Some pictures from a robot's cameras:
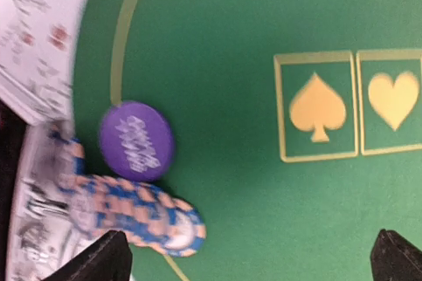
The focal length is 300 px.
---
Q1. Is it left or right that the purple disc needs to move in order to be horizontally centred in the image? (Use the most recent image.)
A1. right

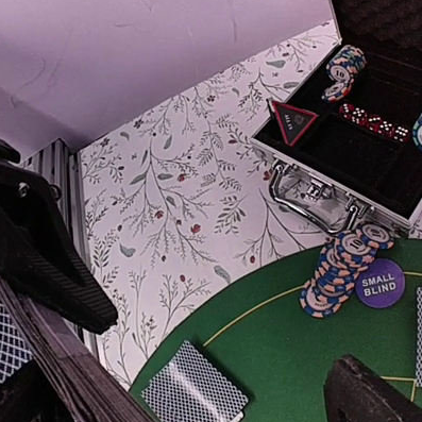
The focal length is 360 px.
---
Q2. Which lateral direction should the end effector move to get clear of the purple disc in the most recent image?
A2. left

